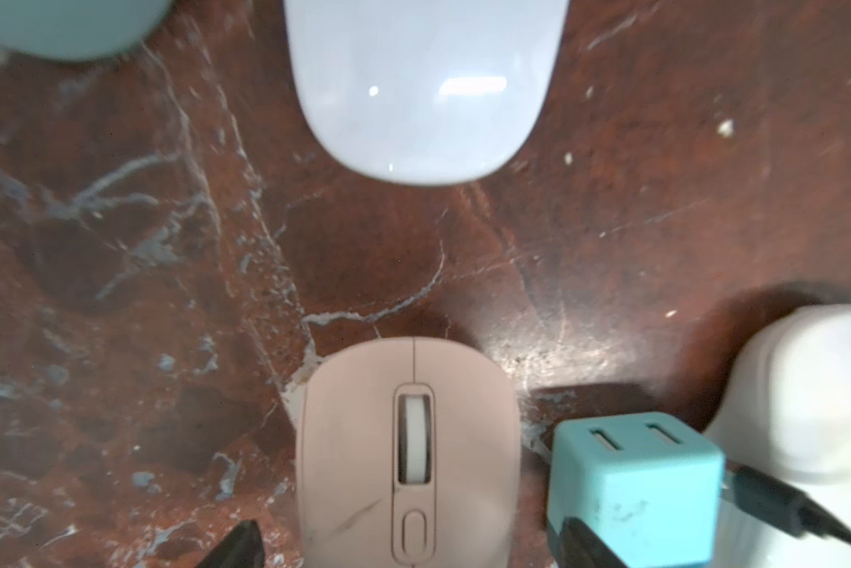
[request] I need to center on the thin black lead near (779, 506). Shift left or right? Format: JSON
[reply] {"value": "right"}
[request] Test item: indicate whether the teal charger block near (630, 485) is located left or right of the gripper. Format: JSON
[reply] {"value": "right"}
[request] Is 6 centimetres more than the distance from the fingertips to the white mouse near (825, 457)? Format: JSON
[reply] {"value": false}
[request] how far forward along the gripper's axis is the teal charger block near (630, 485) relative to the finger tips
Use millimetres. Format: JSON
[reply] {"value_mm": 9}
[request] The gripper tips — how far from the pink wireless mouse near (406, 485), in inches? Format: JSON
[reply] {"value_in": 0.7}
